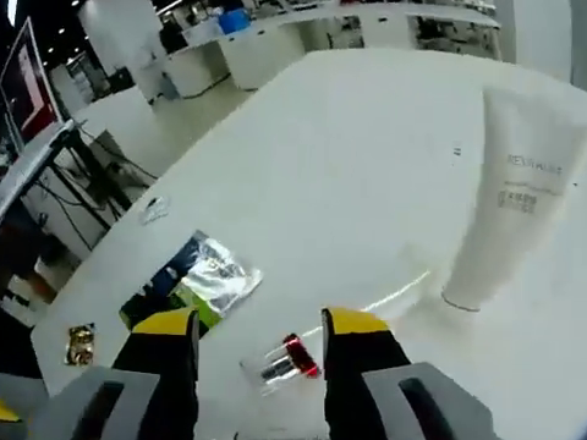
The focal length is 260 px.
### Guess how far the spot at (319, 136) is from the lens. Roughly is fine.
16 inches

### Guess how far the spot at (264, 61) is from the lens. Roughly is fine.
95 inches

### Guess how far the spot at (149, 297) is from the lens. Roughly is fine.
11 inches

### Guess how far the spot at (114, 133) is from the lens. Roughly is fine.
58 inches

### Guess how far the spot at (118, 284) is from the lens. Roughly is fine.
12 inches

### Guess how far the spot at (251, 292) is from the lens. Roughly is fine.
10 inches

